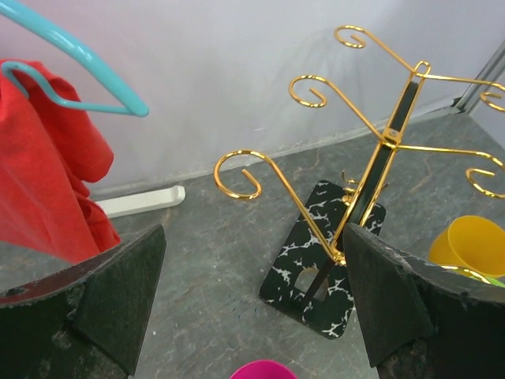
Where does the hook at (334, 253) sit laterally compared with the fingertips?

0.061 m right, more or less.

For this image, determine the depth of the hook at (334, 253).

Close to 0.232 m.

